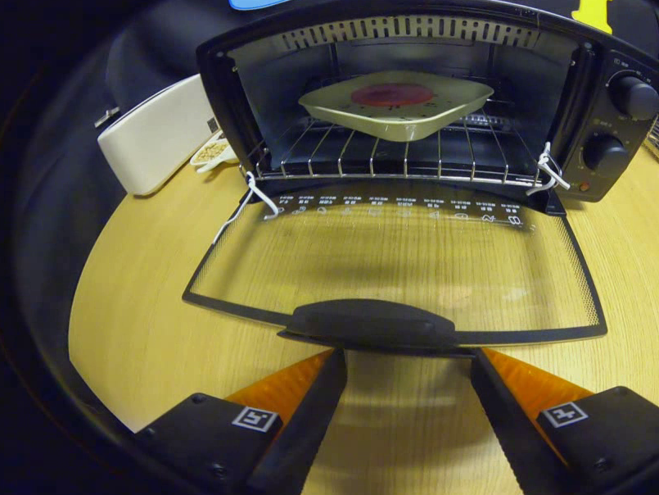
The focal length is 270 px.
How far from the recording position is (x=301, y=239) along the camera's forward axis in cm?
21.0

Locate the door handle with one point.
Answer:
(372, 324)

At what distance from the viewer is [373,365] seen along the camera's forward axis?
0.14 meters

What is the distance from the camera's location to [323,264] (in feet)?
0.62

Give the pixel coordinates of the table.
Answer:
[651, 270]

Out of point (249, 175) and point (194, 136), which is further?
point (194, 136)

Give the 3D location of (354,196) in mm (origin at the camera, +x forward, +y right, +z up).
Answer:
(229, 20, 51)

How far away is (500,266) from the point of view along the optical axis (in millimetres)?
152

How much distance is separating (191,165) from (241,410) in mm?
432

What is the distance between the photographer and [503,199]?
18.8 centimetres

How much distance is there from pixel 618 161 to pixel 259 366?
0.30 meters

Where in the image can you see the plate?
[397,110]

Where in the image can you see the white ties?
(259, 193)

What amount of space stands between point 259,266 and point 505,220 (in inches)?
7.75

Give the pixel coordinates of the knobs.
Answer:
[634,97]

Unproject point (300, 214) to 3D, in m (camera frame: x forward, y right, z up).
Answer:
(0.229, -0.025, 0.032)

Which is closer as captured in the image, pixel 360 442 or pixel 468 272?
pixel 360 442

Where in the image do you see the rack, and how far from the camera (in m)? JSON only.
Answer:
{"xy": [397, 159], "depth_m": 0.200}

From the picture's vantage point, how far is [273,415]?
76mm

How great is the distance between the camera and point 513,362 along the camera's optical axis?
0.10 metres

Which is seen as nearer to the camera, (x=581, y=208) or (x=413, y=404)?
(x=413, y=404)

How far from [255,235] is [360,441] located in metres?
0.19

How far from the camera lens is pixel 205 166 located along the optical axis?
336mm
